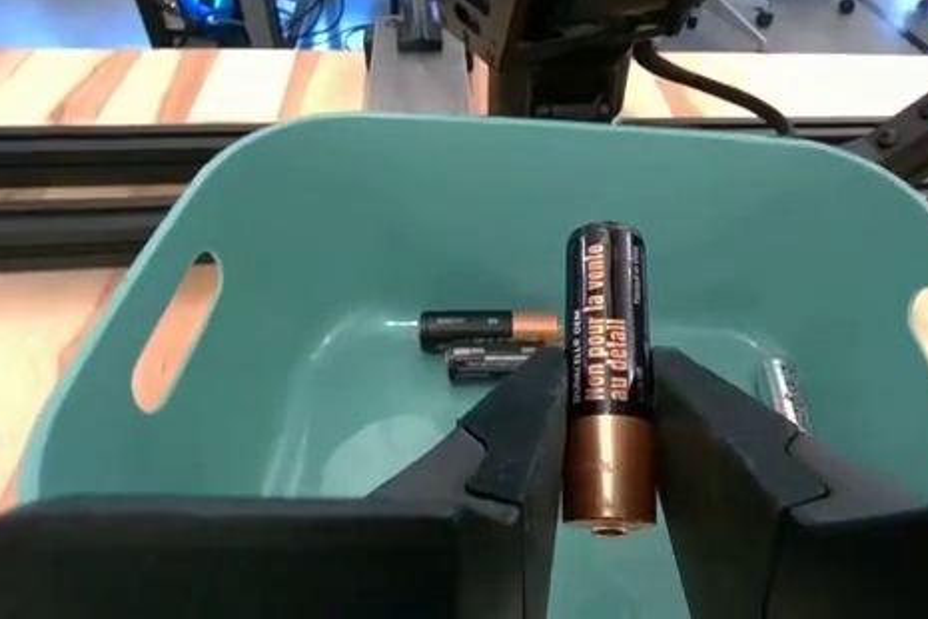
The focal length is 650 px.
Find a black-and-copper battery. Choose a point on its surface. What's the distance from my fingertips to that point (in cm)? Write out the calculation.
Where the fingertips would meet: pixel (608, 378), depth ~ 11.0 cm
Black-and-copper battery: pixel (611, 482), depth ~ 8.7 cm
Ahead = object depth - fingertip depth = 8.7 - 11.0 = -2.3 cm
Right of the fingertips ~ -0.2 cm
Down from the fingertips ~ 1.0 cm
Distance = sqrt(ahead**2 + right**2 + down**2) = sqrt((-2.3)**2 + (-0.2)**2 + 1.0**2) = 2.5 cm
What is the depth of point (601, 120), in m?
0.252
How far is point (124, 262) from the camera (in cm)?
25.1
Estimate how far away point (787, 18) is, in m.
2.526
